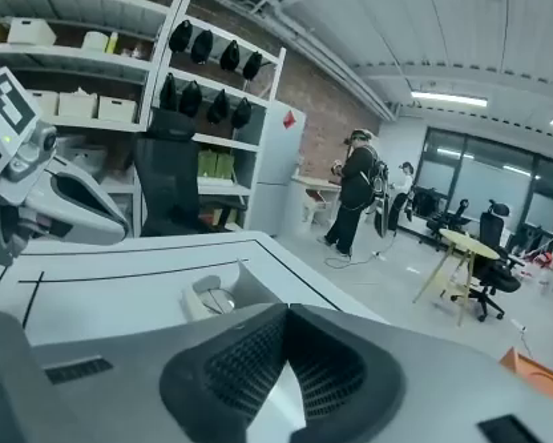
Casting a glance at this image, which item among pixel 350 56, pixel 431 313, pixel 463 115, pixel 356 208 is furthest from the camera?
pixel 463 115

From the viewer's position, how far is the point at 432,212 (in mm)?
3750

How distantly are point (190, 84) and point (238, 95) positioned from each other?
1.320ft

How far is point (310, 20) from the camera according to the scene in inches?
74.06

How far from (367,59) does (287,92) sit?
1.55 m

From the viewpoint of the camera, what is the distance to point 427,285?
5.147 ft

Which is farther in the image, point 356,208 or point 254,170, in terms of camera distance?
point 356,208

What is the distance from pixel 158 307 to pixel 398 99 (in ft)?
16.65

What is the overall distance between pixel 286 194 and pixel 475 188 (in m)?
4.04

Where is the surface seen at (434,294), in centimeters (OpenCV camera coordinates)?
(171.5, 84.5, 179.3)

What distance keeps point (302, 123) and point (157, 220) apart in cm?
173.5

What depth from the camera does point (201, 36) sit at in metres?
1.03

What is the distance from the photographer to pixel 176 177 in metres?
1.12

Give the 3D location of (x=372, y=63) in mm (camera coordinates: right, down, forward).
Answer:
(1564, -2597, 2502)

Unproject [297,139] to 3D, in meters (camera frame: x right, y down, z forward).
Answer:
(0.219, -0.900, 2.066)

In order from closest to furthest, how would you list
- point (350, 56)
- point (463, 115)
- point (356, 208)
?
point (356, 208) → point (350, 56) → point (463, 115)

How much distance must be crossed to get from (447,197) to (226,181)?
4.47 metres

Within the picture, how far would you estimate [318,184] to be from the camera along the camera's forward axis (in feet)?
9.04

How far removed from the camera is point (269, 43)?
6.495 ft

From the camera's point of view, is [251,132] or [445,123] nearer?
[251,132]

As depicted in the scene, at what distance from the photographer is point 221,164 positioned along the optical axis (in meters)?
1.87

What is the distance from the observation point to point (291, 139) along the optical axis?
2.02m
